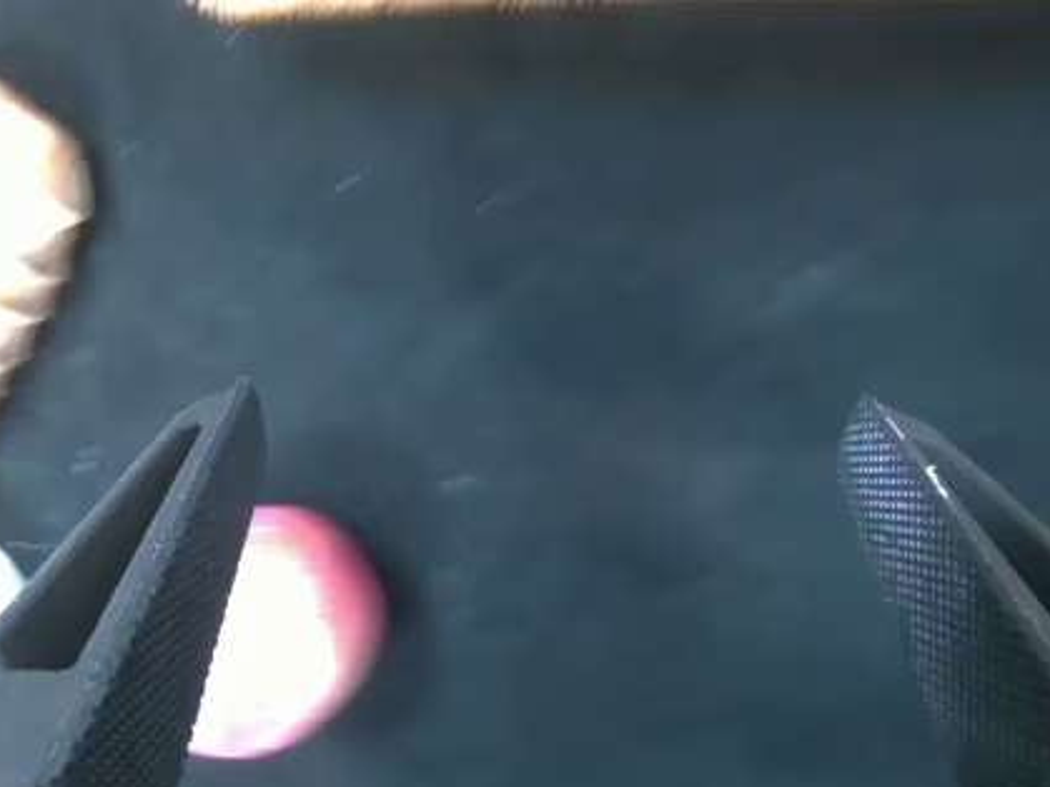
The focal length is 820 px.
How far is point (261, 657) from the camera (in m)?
0.225
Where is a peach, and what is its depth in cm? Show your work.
Location: (284, 625)
Edge pixels: (268, 756), (334, 522)
Apparent size = sqrt((334 - 268)^2 + (756 - 522)^2) = 243 px
True size: about 7.1 cm
Distance from the camera = focal length * true size / apparent size = 820 * 7.1 / 243 = 24.0 cm
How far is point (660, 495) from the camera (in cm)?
25.5
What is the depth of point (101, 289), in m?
0.269
